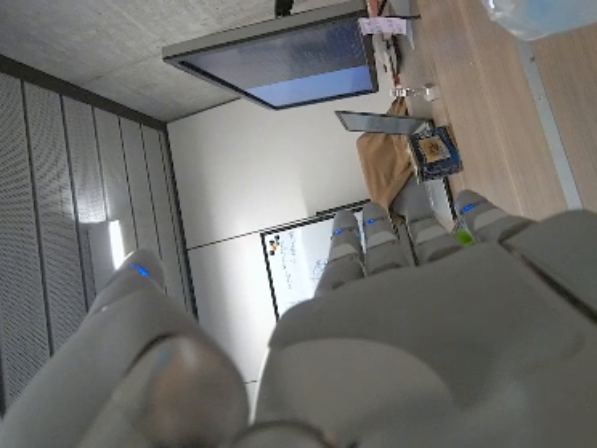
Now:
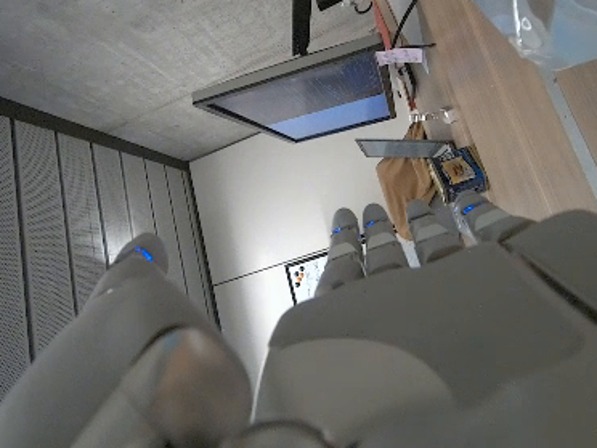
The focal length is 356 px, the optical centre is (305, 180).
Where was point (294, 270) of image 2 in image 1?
[269, 239]
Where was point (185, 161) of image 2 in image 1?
[162, 121]
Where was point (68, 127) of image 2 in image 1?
[36, 76]
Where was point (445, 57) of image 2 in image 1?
[429, 31]
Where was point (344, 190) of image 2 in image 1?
[323, 163]
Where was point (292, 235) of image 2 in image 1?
[269, 204]
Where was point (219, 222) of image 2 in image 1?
[195, 186]
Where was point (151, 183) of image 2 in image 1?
[126, 144]
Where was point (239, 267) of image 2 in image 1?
[215, 233]
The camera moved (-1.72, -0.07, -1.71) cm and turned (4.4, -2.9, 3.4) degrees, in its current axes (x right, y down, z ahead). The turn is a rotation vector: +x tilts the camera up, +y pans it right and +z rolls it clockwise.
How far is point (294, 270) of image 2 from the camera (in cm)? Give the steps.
Match in image 1: (269, 239)
Lens distortion: small, but non-square pixels can throw off triangulation
Depth ~ 216.3 cm
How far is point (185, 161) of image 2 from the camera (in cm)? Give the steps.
Match in image 1: (162, 121)
Lens distortion: small
Without the rotation = (162, 121) rotated by (-4.4, 2.9, -3.4) degrees = (181, 157)
Disparity in x = 181 - 185 = -4 px, too small to triangulate
Depth ~ 272.1 cm
